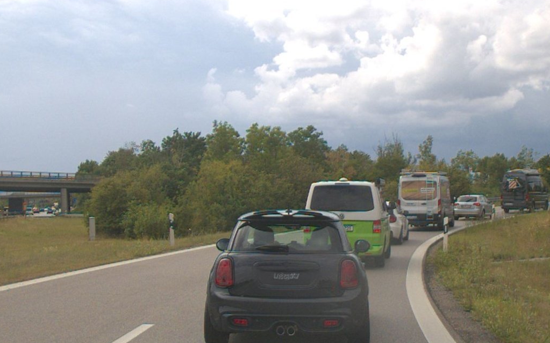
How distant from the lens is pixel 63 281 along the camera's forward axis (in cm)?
1626

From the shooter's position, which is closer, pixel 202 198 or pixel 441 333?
pixel 441 333

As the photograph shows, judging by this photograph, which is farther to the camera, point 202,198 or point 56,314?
point 202,198

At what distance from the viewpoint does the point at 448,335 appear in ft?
32.9

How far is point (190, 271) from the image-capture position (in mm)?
18836

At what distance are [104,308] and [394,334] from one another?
14.7ft

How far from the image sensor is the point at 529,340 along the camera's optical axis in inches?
383

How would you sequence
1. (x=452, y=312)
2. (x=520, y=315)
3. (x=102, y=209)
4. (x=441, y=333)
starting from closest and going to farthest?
1. (x=441, y=333)
2. (x=520, y=315)
3. (x=452, y=312)
4. (x=102, y=209)

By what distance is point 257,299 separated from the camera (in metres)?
8.58

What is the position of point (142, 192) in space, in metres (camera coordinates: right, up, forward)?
(-8.67, -1.34, 56.62)

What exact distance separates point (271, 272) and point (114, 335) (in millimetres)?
2393

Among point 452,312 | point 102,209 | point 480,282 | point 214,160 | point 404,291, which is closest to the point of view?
point 452,312

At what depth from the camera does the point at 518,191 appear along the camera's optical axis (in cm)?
5933

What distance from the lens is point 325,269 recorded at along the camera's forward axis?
8.64 meters

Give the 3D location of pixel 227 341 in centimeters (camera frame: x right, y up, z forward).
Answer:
(-48, -165, 883)

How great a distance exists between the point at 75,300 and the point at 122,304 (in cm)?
101

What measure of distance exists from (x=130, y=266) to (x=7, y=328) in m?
9.79

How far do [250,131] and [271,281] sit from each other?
59376 millimetres

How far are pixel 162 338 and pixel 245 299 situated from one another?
5.09 feet

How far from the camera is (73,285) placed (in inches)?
612

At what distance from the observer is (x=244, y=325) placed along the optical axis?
27.7 ft

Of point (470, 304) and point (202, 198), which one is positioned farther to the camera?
point (202, 198)

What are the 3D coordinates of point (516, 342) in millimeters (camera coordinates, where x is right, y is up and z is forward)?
(2686, -1820, 9604)
